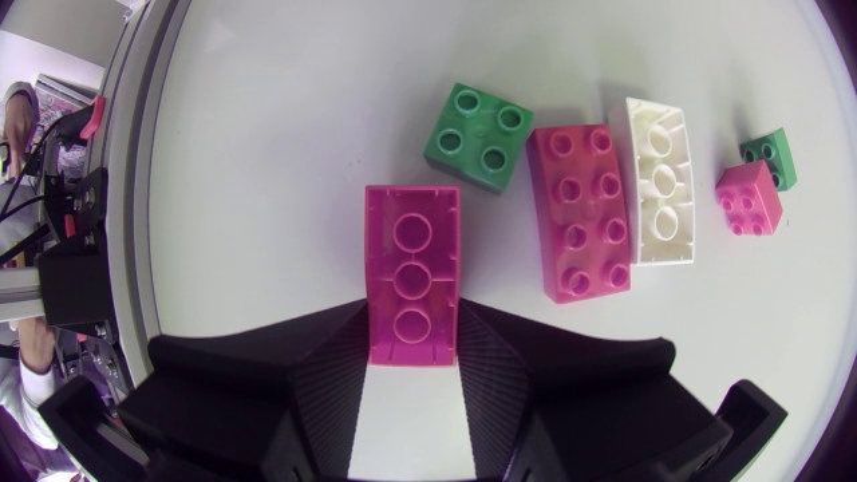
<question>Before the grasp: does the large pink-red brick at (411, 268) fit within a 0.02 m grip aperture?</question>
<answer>no</answer>
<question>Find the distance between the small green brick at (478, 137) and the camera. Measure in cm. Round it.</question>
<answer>about 10 cm</answer>
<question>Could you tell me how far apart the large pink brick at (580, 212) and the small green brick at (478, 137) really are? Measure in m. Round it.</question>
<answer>about 0.04 m</answer>
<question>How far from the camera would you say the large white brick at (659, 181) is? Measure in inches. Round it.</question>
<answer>about 3 in</answer>
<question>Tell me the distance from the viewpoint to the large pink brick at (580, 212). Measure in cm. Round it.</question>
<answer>about 9 cm</answer>
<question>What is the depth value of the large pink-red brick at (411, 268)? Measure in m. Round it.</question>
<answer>about 0.10 m</answer>
